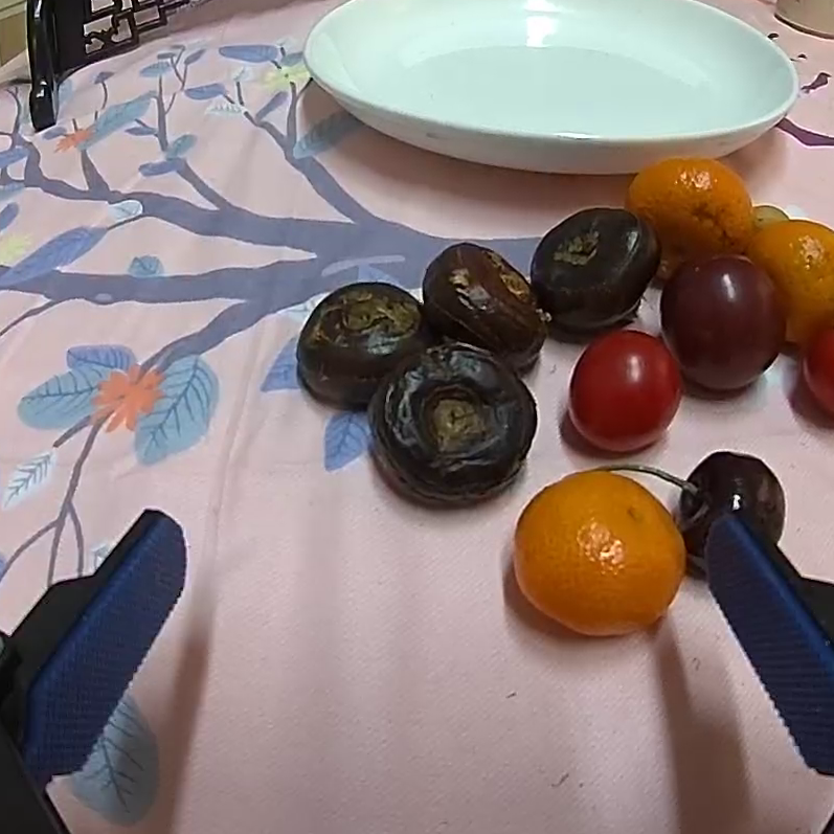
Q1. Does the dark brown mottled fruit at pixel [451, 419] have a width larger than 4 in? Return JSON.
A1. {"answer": false}

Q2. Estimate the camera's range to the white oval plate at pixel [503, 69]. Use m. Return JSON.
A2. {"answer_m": 0.341}

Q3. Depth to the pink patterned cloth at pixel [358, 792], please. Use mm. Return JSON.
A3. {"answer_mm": 110}

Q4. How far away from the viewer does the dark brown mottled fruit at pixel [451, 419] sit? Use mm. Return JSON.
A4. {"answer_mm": 156}

